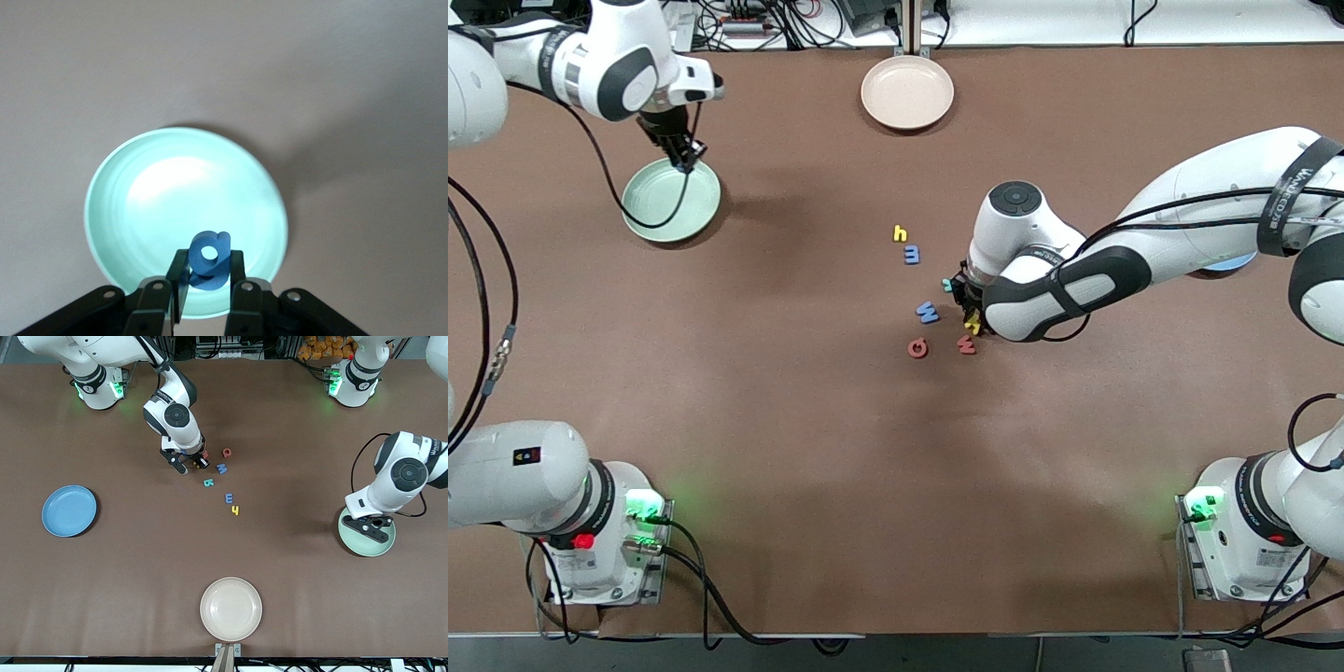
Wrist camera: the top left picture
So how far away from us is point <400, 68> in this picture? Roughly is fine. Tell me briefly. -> The camera is 233 millimetres from point <400, 68>.
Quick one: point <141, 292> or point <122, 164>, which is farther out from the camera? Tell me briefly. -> My answer is point <122, 164>.
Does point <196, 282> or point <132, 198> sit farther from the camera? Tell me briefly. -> I think point <132, 198>.
